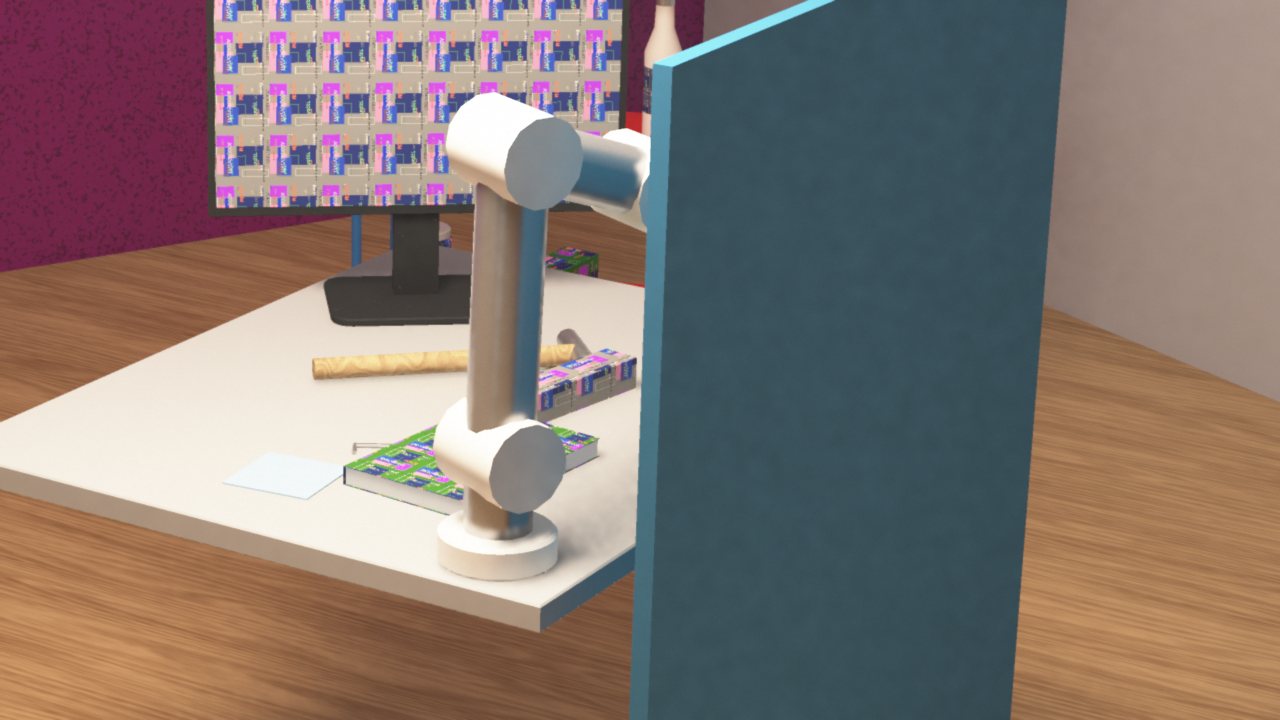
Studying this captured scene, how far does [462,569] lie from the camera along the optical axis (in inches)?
125.08

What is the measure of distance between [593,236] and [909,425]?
3.197 m

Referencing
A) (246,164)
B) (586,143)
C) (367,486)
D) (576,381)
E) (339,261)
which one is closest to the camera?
(586,143)

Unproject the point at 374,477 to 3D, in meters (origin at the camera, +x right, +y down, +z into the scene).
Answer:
(-0.278, 0.123, 3.380)

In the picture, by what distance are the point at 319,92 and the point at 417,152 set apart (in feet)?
0.462

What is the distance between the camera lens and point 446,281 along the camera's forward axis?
4039 mm

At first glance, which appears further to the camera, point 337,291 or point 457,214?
point 457,214

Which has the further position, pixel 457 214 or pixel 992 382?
pixel 457 214

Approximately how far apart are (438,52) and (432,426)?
570 mm

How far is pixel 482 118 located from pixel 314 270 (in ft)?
11.033

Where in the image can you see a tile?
(286,476)

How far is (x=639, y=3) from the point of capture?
7.023 meters

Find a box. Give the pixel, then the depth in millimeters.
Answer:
(584, 383), 3640 millimeters

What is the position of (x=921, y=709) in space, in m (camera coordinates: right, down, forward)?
(0.324, 0.403, 3.720)

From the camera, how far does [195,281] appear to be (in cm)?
630.9

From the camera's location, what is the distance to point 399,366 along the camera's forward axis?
3719 mm

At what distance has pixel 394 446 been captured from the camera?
3.456 m

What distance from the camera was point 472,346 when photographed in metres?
3.139

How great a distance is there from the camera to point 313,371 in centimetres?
370.7
